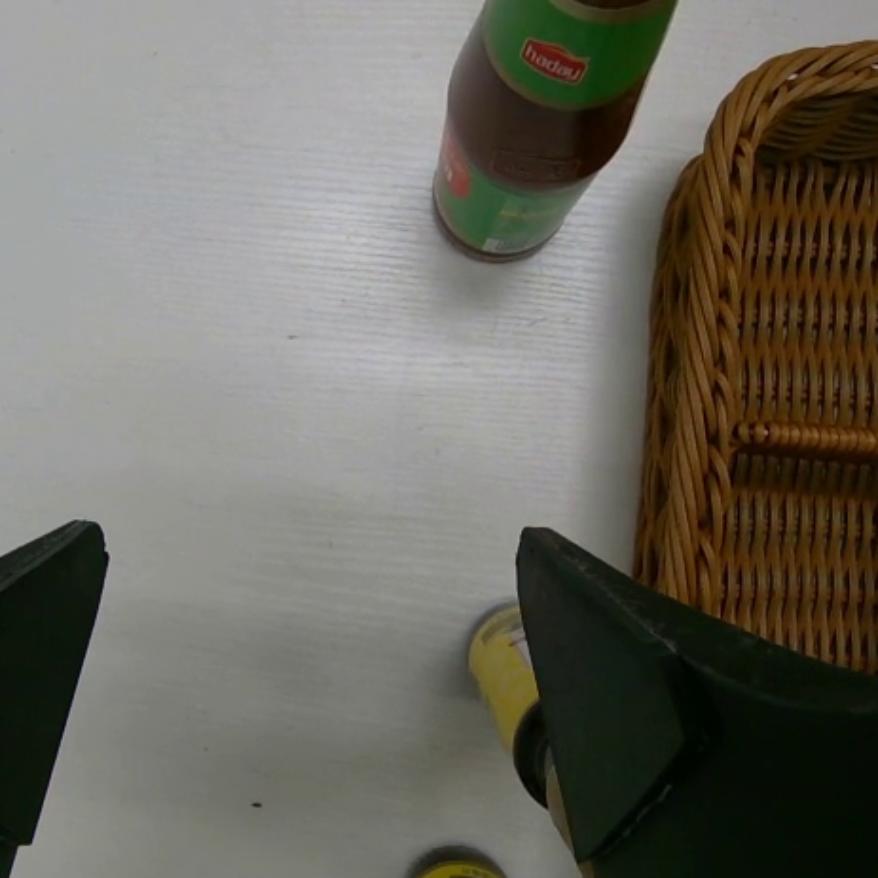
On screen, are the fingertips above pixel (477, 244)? No.
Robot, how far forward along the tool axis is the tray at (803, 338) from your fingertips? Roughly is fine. 5 inches.
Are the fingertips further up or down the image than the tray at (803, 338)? Down.
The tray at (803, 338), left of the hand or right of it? Right.
